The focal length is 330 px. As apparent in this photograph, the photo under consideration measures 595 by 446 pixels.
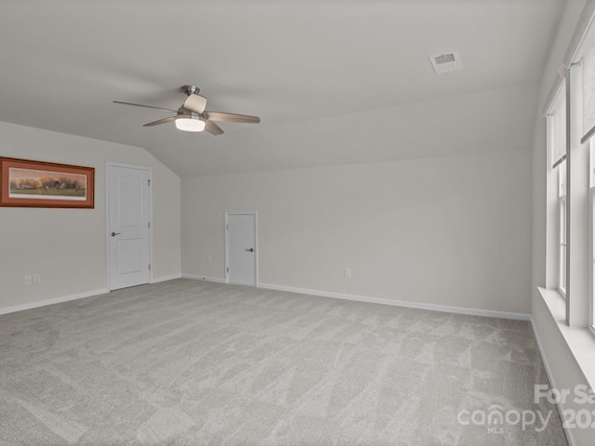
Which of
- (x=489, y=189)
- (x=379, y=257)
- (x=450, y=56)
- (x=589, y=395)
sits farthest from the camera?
(x=379, y=257)

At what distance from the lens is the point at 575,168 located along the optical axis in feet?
6.59

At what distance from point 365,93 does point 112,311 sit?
4362mm

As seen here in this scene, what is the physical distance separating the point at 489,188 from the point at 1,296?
6703mm

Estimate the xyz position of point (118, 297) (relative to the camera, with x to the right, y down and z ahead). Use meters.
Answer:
(-2.92, 1.22, 5.46)

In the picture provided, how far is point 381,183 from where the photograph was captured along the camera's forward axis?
4908mm

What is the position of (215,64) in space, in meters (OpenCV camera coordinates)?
(-0.70, -1.37, 2.84)

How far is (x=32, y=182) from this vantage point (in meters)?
4.92

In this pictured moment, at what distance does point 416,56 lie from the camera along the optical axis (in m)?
2.66

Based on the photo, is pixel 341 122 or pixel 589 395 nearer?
pixel 589 395

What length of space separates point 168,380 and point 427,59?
11.0ft

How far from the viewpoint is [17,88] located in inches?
136

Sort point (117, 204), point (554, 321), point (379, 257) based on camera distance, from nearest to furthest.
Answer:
1. point (554, 321)
2. point (379, 257)
3. point (117, 204)

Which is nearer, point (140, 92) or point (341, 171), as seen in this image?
point (140, 92)

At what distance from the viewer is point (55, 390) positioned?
8.36 feet

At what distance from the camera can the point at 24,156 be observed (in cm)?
485

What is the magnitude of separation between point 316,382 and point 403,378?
0.70 meters

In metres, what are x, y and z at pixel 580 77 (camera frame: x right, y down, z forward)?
(1.77, -0.91, 2.00)

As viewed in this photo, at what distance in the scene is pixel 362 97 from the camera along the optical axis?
359 cm

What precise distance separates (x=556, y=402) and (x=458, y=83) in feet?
9.14

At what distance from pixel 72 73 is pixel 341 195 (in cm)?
365

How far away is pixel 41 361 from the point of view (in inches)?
120

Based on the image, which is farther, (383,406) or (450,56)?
(450,56)
